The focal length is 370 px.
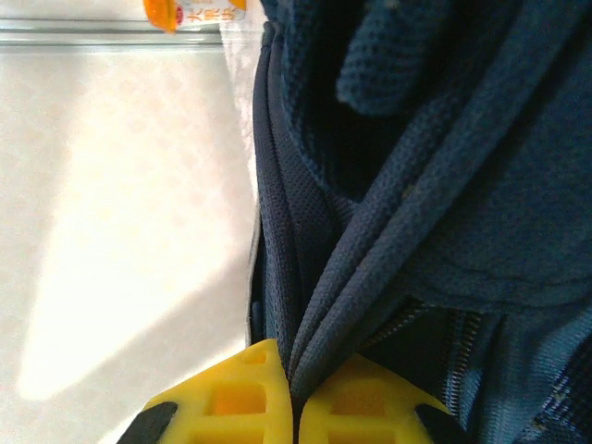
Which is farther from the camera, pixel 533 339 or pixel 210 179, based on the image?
pixel 210 179

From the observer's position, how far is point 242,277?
25.52 inches

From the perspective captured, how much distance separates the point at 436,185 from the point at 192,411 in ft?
0.18

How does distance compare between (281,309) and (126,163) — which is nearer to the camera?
(281,309)

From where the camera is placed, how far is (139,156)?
59.2 cm

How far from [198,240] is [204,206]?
5.8 cm

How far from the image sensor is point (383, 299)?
6.2 centimetres

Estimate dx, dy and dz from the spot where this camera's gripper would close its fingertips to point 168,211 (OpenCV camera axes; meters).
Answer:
(-0.212, -0.059, 0.512)

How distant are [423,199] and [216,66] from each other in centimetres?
68.0

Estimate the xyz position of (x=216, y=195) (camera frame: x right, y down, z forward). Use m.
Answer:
(-0.138, -0.052, 0.639)

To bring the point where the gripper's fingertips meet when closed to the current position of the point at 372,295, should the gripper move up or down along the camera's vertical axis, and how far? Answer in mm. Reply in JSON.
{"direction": "up", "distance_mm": 24}

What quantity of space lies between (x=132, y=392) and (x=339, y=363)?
61.2cm

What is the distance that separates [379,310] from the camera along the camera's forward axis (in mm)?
63

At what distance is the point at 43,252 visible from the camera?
1.741ft

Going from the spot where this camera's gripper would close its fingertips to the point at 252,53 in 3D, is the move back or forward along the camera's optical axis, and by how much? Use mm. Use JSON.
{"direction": "forward", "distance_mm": 378}

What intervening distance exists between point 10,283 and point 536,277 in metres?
0.64

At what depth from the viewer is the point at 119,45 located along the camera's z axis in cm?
57.8

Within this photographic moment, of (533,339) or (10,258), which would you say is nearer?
(533,339)

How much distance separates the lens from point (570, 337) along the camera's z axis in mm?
78

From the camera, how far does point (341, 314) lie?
0.06m

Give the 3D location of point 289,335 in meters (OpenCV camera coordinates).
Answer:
(-0.001, 0.022, 0.074)

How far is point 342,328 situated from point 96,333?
0.60 metres

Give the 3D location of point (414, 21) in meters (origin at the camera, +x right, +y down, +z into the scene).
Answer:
(0.016, -0.027, 0.048)

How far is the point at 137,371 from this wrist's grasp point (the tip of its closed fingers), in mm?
575

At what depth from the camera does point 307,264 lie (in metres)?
0.08
